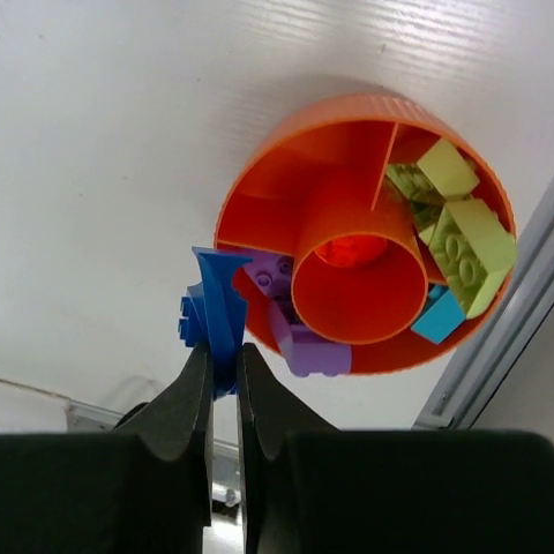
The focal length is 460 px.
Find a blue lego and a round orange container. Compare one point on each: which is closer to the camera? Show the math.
Blue lego: at (215, 311), depth ≈ 13.6 cm
Round orange container: at (368, 283), depth ≈ 26.2 cm
Comparison: 13.6 < 26.2
Answer: blue lego
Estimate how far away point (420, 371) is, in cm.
37.6
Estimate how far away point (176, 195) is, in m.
0.333
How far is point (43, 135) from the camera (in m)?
0.328
